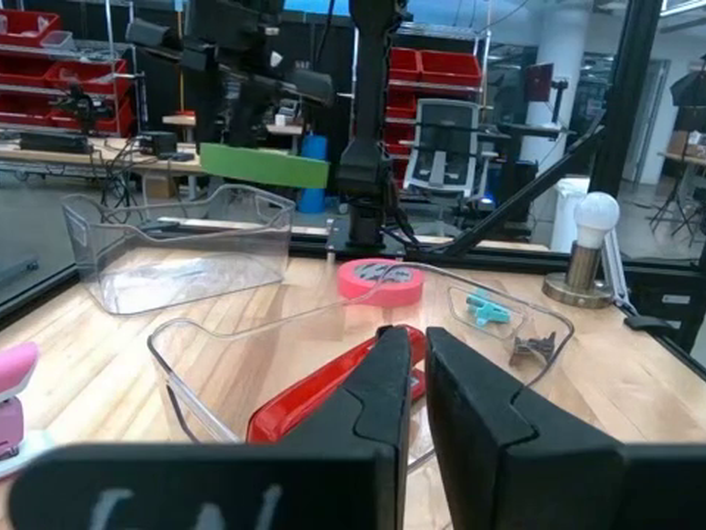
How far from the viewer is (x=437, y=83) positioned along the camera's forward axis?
3589 mm

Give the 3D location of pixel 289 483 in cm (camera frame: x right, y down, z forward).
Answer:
(-0.5, 1.6, 3.4)

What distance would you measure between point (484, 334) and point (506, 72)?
13.381 ft

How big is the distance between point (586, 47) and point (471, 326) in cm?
433.5

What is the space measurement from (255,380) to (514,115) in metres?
4.24

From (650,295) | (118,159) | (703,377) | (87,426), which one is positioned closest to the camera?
(87,426)

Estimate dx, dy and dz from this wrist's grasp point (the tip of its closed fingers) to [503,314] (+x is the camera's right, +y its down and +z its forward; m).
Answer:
(0.173, 0.041, 0.476)

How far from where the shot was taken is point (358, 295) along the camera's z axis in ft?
2.00

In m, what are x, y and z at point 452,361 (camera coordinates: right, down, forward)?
(0.018, 0.017, 0.085)

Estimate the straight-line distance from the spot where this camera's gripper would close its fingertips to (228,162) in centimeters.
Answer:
36.0

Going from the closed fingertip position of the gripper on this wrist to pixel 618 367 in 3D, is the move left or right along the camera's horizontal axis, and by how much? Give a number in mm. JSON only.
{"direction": "right", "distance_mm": 268}

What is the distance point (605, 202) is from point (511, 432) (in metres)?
0.66

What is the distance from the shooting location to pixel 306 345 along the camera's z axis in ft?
1.64

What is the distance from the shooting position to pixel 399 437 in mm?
63

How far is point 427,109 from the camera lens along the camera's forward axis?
324.3cm

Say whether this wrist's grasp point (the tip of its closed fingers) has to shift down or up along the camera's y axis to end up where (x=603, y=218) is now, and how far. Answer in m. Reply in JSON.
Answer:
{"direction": "up", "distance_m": 0.083}

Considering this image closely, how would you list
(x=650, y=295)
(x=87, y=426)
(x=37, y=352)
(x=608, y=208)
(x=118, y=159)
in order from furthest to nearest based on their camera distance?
(x=118, y=159)
(x=650, y=295)
(x=608, y=208)
(x=87, y=426)
(x=37, y=352)

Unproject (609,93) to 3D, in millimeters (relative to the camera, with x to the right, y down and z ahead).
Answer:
(377, -252, 679)

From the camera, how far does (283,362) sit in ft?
1.53

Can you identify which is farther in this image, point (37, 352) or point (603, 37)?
point (603, 37)

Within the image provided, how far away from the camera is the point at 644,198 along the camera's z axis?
4.12 metres

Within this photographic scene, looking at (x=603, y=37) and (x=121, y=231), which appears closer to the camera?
(x=121, y=231)

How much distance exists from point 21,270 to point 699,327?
313.5 centimetres

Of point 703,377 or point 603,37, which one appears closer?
point 703,377

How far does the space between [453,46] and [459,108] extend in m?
0.98

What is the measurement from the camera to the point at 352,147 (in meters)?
0.70

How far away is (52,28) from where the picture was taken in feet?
13.24
